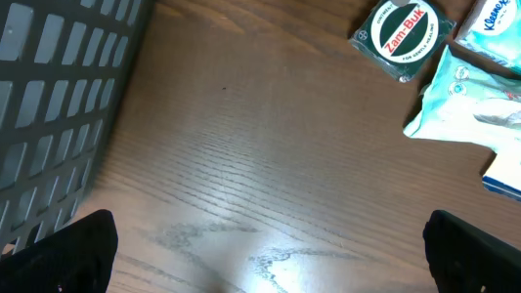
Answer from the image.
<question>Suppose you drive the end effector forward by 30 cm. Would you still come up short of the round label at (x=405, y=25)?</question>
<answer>No.</answer>
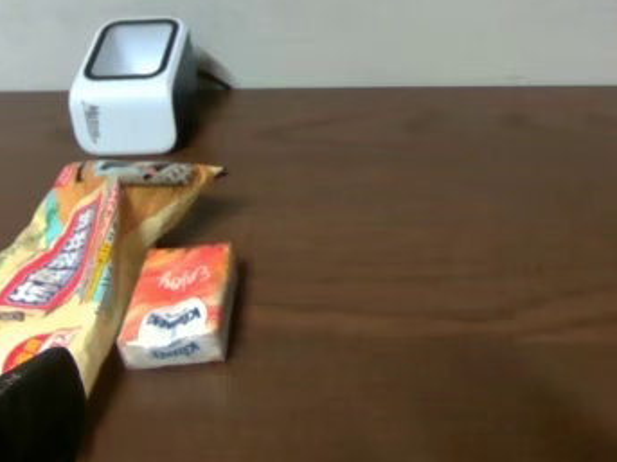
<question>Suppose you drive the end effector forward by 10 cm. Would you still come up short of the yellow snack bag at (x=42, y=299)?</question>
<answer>Yes.</answer>
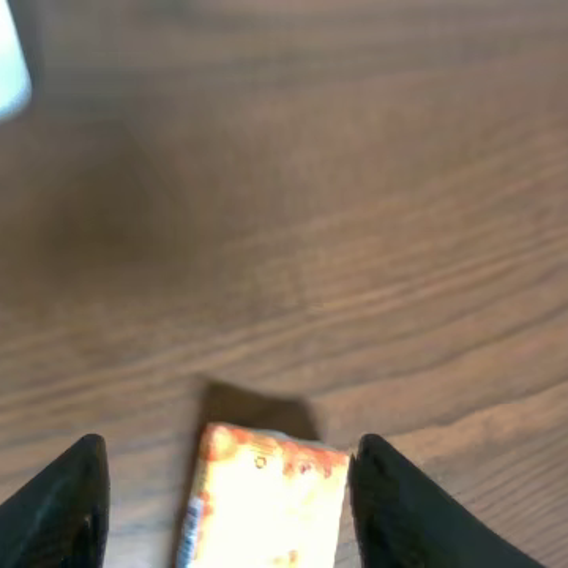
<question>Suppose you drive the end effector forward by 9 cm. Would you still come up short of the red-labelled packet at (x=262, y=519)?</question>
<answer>No.</answer>
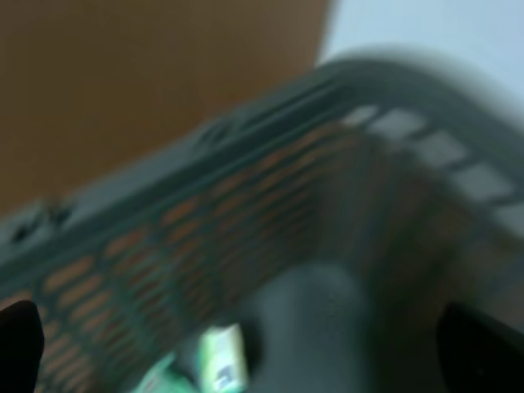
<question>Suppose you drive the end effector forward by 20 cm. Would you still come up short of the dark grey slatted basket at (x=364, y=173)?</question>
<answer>Yes.</answer>
